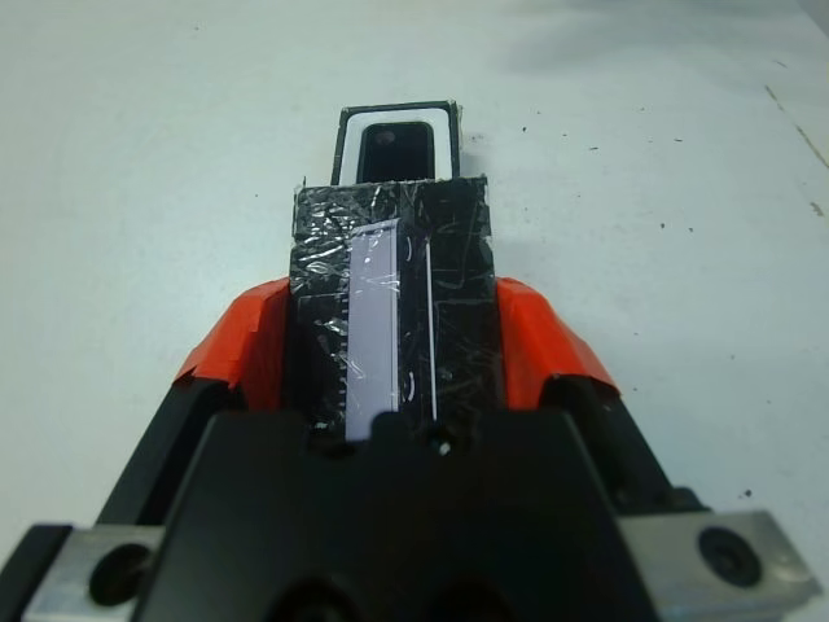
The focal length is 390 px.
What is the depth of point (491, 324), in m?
0.106
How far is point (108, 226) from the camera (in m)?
0.211
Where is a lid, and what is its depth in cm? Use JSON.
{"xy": [387, 297], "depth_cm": 11.0}
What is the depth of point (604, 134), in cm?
18.3
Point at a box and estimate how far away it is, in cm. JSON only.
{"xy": [347, 131], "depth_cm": 16.6}
